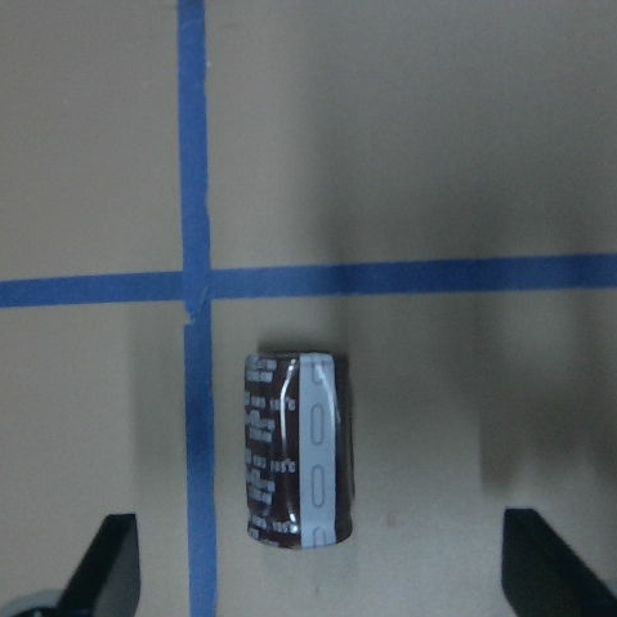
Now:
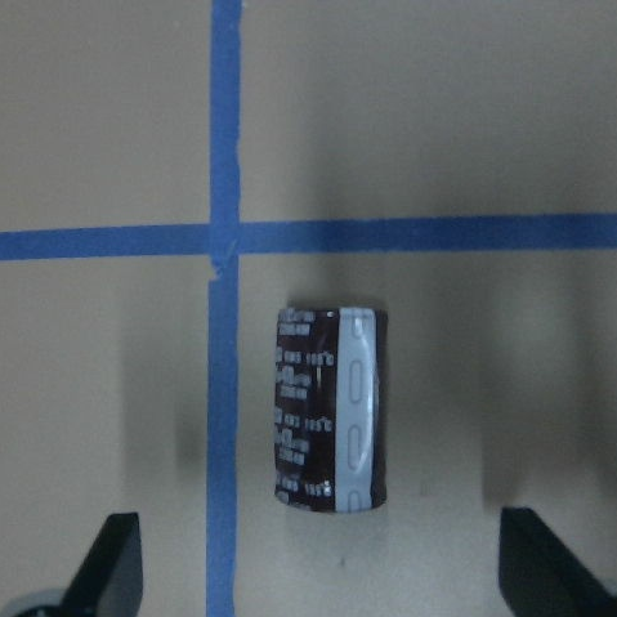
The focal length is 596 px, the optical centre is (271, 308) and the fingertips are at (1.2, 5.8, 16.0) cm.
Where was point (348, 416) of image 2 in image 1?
[311, 457]
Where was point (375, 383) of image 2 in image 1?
[337, 423]
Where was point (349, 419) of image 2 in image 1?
[312, 459]
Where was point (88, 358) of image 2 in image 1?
[72, 398]
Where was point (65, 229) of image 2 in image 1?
[47, 279]
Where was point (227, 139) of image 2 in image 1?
[197, 192]
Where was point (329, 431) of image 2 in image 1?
[293, 472]
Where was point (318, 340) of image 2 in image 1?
[281, 387]
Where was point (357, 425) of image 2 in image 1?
[320, 465]
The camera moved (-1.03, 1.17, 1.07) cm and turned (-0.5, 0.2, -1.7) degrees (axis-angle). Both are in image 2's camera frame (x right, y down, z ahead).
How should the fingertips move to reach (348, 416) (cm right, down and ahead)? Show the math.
In image 1: (311, 457)
Lens distortion: small
Corrected for the turn = (311, 457) rotated by (0.5, -0.2, 1.7) degrees = (304, 453)
Shift in x = 304 − 348 = -44 px
Pixels from centre = 304 − 271 = 33 px
Depth = (focal length × move right − pixels from centre × move ahead) ÷ shift = (596 × (-1.03) − 33 × 1.07) ÷ (-44) = (-613.88 − 35.31) ÷ (-44) = -649.19 ÷ (-44) = 14.8 cm
Right of the camera = (x − centre x) × depth ÷ focal length = (348 − 271) × 14.8 ÷ 596 = 1.9 cm
Down from the camera = (y − centre y) × depth ÷ focal length = (416 − 308) × 14.8 ÷ 596 = 2.7 cm
Offset = (right, down, depth) − fingertips = (1.9, 2.7, 14.8) − (1.2, 5.8, 16.0) = (0.7, -3.1, -1.2) cm
Is that point where the fingertips would close? no
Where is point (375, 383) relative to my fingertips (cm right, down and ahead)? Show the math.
In image 1: (337, 423)
Lens distortion: small
Corrected for the turn = (337, 423) rotated by (0.5, -0.2, 1.7) degrees = (331, 419)
Shift in x = 331 − 375 = -44 px
Pixels from centre = 331 − 271 = 60 px
Depth = (focal length × move right − pixels from centre × move ahead) ÷ shift = (596 × (-1.03) − 60 × 1.07) ÷ (-44) = (-613.88 − 64.2) ÷ (-44) = -678.08 ÷ (-44) = 15.4 cm
Right of the camera = (x − centre x) × depth ÷ focal length = (375 − 271) × 15.4 ÷ 596 = 2.7 cm
Down from the camera = (y − centre y) × depth ÷ focal length = (383 − 308) × 15.4 ÷ 596 = 1.9 cm
Offset = (right, down, depth) − fingertips = (2.7, 1.9, 15.4) − (1.2, 5.8, 16.0) = (1.5, -3.9, -0.6) cm
Is that point where the fingertips would close? no
